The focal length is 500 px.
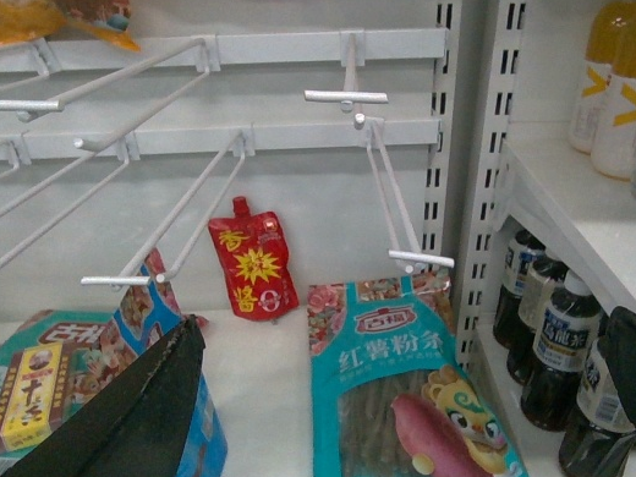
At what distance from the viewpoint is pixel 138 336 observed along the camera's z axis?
0.393 metres

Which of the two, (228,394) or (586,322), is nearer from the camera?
(586,322)

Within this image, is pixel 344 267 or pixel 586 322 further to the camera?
pixel 344 267

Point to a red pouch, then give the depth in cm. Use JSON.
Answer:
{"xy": [253, 266], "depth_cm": 66.1}

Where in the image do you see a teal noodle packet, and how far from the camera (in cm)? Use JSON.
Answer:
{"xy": [414, 400], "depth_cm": 48.9}

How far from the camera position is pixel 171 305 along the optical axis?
0.453 m

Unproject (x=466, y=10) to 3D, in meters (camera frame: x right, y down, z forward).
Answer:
(0.167, -0.257, 0.534)

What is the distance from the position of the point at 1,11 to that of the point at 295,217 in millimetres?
365

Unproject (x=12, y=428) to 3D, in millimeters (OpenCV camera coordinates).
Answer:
(-274, 172, 465)

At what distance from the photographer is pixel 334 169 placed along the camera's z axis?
2.003ft

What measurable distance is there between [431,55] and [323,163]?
0.587 feet

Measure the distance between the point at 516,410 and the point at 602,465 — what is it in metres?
0.129

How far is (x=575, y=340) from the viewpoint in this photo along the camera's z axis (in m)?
0.488

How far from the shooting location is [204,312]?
716 mm

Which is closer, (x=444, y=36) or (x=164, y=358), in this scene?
(x=164, y=358)

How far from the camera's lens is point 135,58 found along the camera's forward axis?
509 mm

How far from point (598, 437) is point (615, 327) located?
0.456 metres

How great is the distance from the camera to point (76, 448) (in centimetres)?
6.9

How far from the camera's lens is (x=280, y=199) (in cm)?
63.2
